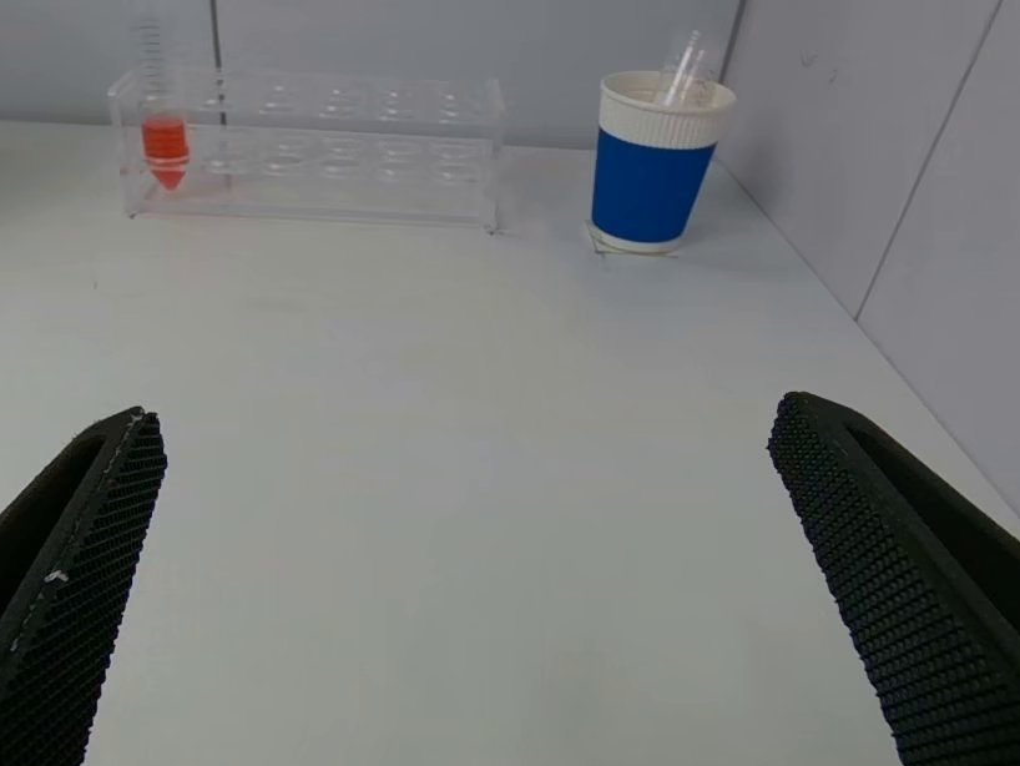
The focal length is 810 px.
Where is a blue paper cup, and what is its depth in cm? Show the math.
Pixel: (656, 141)
Edge pixels: (597, 158), (707, 166)
Span in pixels = √((707 - 597)² + (166 - 158)²) = 110 px
True span ≈ 6.3 cm
Depth = focal length × true span / span in pixels = 810 × 6.3 / 110 = 46.4 cm
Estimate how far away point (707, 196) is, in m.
0.587
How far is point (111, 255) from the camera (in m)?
0.470
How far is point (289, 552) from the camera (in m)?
0.293
